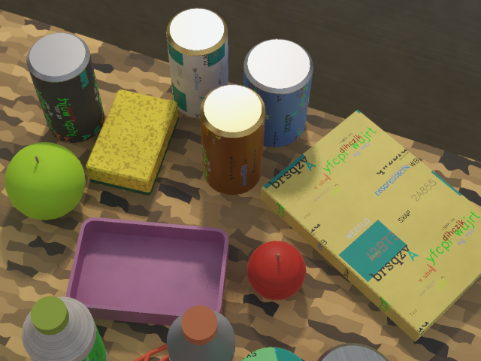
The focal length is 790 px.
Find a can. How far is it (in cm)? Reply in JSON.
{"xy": [280, 88], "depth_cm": 81.8}
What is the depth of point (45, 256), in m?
0.837
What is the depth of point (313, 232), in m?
0.829
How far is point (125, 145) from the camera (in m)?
0.871
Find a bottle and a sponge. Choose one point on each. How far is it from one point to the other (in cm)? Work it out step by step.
Bottle: at (201, 336), depth ≈ 64.4 cm
Sponge: at (133, 142), depth ≈ 87.4 cm
Gap across the image ≈ 19.0 cm
Depth gap = 87.4 - 64.4 = 23.0 cm
Distance = √(gap across the image² + depth gap²) = √(19.0² + 23.0²) = 29.8 cm
